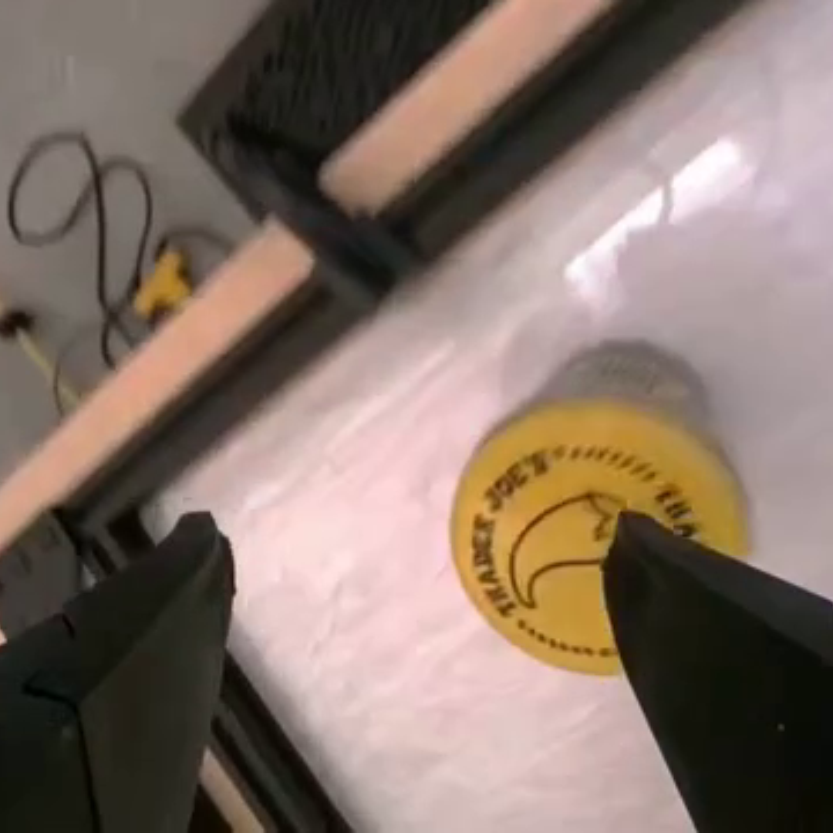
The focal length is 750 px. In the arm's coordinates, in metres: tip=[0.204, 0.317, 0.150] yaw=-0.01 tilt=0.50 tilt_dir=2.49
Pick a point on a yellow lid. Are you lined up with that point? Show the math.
Yellow lid: at (584, 461)
Spot straight below the gripper: (458, 526)
Gap right in the picture ≈ 0.021 m
Gap up in the picture ≈ 0.012 m
Picture right, in the arm's axes = (cos(yaw), sin(yaw)) = (cos(-0.01), sin(-0.01)) = (1.000, -0.010)
Picture up, in the arm's axes = (-sin(yaw), cos(yaw)) = (0.010, 1.000)
Move = gap right × picture right + gap up × picture up = 0.021 × (1.000, -0.010) + 0.012 × (0.010, 1.000) = (0.021, 0.012) m
New position = tip + move = (0.204, 0.317) + (0.021, 0.012) = (0.225, 0.329) m
Distance to move = √(0.021² + 0.012²) = 0.024 m
Lined up (within 0.02 m)? 0.024 ≥ 0.02, so no
